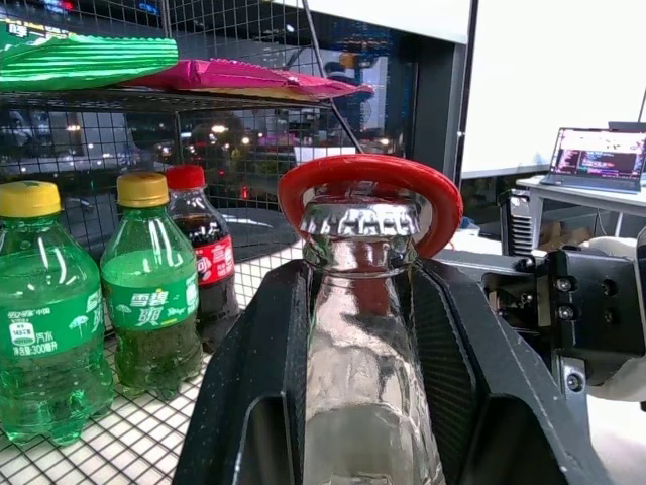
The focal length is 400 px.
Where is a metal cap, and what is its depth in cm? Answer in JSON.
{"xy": [330, 216], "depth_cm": 9.2}
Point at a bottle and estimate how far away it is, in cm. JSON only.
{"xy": [55, 369], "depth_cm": 23.7}
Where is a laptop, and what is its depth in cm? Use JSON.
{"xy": [590, 159], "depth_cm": 138.5}
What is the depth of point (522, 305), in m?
0.16
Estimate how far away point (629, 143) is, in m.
1.32
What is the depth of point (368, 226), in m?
0.09
